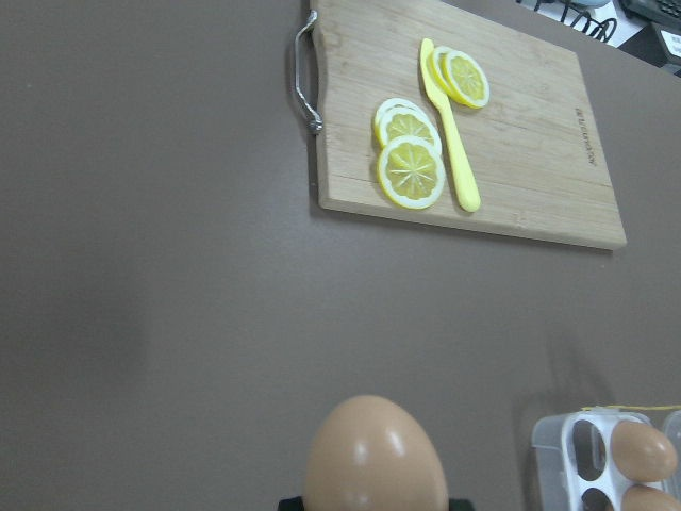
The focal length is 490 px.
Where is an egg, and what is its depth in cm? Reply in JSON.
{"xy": [372, 462], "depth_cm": 13.8}
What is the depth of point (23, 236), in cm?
27.3
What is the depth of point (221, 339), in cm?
30.2
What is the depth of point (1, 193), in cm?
27.5
